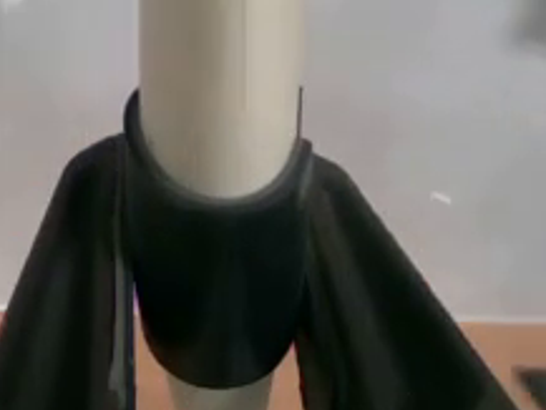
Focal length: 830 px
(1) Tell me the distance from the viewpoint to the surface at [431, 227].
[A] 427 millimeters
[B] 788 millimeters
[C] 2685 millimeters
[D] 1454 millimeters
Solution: B
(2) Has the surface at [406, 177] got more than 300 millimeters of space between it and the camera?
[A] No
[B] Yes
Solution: B
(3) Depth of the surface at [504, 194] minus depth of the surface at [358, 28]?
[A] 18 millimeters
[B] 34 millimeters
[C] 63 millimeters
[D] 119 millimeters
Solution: D
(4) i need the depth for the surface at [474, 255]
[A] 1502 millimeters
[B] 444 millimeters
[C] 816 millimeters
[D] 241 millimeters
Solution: C
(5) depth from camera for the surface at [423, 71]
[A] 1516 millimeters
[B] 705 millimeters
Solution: B
